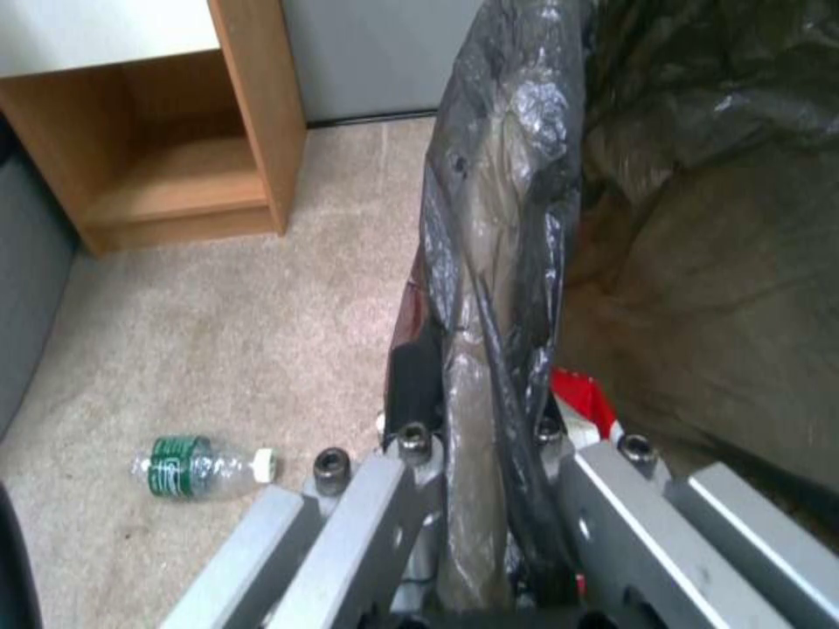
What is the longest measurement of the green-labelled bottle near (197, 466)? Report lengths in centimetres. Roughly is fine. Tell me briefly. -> around 22 cm
